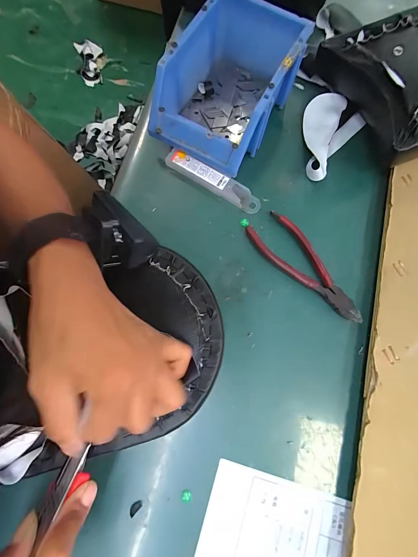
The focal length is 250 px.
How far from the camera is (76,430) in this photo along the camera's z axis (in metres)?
0.155

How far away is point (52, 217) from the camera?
183 mm

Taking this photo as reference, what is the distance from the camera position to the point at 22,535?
166 mm

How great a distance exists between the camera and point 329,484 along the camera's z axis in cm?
24.5

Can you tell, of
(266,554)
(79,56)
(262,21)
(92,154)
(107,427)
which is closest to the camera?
(107,427)

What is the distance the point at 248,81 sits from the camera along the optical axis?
13.59 inches

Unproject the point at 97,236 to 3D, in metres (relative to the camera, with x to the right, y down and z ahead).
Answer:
(-0.087, -0.033, 0.198)

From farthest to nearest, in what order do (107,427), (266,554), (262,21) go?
(262,21)
(266,554)
(107,427)

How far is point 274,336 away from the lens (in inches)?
10.86

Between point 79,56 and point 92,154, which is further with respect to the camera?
point 79,56

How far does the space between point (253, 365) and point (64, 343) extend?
18.6 centimetres

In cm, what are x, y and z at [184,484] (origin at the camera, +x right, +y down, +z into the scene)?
(-2.3, 19.6, 24.1)

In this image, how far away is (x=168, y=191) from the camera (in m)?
0.312

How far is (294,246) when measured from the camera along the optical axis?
29.9cm

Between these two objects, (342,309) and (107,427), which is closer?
(107,427)

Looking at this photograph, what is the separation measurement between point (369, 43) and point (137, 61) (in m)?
1.333

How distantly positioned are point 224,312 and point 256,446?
13.6 centimetres

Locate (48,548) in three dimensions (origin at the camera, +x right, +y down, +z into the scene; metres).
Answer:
(-0.090, 0.152, 0.143)

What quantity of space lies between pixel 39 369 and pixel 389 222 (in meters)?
0.365

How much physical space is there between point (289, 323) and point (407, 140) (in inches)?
9.14

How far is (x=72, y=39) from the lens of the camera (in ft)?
4.109

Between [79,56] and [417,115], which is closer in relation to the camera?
[417,115]

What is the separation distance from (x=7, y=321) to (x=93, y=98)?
137.0 centimetres
